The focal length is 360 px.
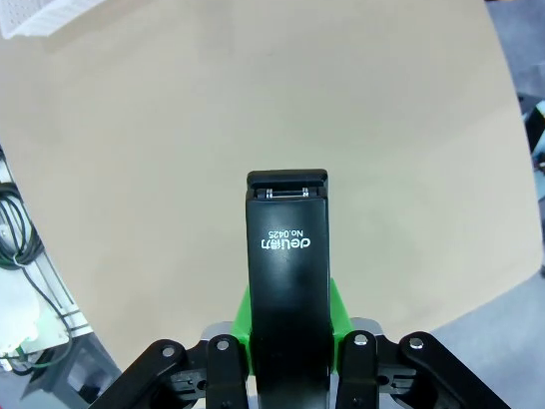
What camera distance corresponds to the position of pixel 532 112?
807 millimetres

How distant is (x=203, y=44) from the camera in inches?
13.22

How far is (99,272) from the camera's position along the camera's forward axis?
0.397 m

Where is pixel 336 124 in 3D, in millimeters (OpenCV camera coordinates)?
(65, -81, 358)

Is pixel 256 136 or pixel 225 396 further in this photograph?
pixel 256 136

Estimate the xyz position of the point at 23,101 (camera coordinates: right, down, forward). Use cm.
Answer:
(-29.4, -11.9, 34.4)

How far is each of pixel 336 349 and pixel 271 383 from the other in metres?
0.026

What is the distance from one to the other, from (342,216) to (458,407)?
12.32 inches

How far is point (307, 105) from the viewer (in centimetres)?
35.3

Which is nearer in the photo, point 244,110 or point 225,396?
point 225,396

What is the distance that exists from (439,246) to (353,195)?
0.127 meters

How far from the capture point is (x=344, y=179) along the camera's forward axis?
0.372 meters

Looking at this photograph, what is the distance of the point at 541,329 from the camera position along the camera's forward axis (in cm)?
152.4

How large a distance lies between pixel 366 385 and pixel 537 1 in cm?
182.5

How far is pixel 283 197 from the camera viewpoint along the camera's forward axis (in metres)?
0.112

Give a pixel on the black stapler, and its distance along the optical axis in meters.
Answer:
(286, 271), 0.111 meters

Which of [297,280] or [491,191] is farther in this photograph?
[491,191]

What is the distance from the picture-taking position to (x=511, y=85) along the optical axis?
0.345 m
